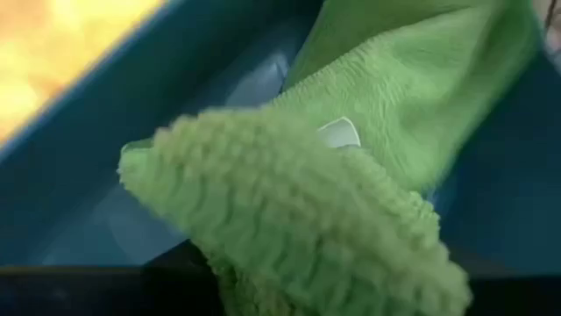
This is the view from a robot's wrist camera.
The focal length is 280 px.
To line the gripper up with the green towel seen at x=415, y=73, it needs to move 3.7 centimetres to the right.
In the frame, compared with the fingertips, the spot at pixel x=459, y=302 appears lower.
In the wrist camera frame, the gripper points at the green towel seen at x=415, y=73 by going up.
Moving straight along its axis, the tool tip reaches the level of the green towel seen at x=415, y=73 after 0.9 centimetres.
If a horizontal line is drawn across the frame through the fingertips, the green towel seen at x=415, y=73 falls above it.
